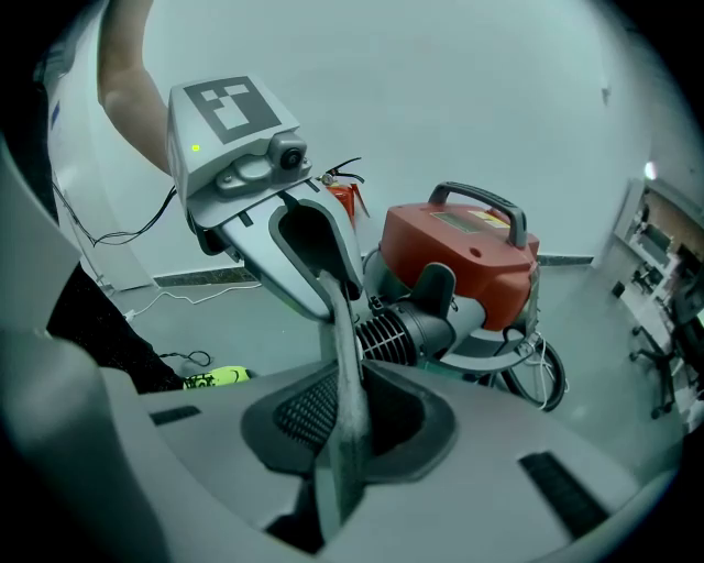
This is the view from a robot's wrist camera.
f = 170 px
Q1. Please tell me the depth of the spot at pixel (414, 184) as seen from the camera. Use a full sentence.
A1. The range from the camera to the spot at pixel (414, 184) is 0.518 metres.

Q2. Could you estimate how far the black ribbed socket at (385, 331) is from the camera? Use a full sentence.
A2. From the viewpoint of this photo, the black ribbed socket at (385, 331) is 0.127 metres away.

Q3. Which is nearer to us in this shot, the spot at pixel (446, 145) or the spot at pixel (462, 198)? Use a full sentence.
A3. For the spot at pixel (446, 145) versus the spot at pixel (462, 198), closer to the camera is the spot at pixel (446, 145).

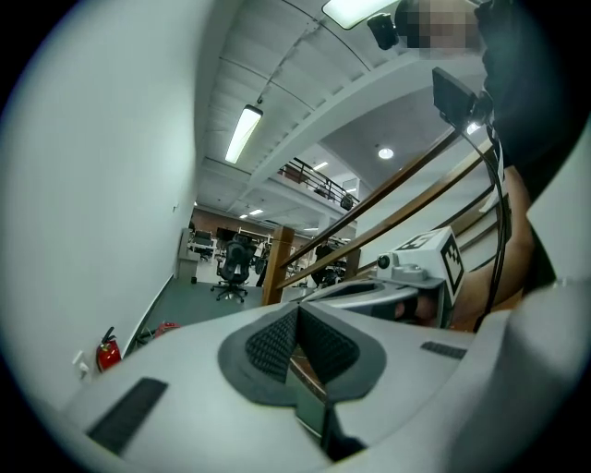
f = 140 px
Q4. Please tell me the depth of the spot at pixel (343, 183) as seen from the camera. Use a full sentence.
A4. The range from the camera to the spot at pixel (343, 183) is 6.245 metres.

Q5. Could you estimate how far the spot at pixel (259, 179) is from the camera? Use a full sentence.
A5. From the viewpoint of this photo, the spot at pixel (259, 179) is 2.813 metres away.

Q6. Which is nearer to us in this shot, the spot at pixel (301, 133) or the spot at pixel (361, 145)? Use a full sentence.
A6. For the spot at pixel (301, 133) versus the spot at pixel (361, 145), closer to the camera is the spot at pixel (301, 133).

